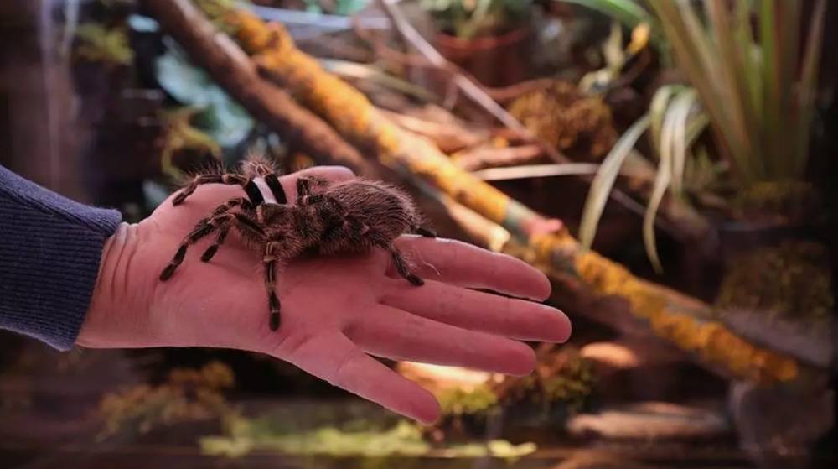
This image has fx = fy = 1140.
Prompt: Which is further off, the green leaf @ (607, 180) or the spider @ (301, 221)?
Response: The green leaf.

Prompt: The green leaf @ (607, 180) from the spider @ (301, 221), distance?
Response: 26.7 cm.

